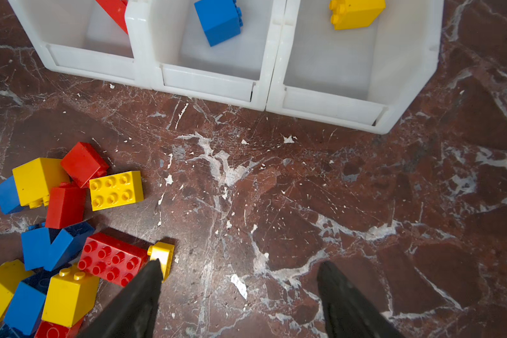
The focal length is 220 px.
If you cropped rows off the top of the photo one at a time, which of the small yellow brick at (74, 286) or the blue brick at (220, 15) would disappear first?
the blue brick
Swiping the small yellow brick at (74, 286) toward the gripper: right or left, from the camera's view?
right
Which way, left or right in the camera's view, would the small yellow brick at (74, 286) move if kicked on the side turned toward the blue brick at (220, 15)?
left
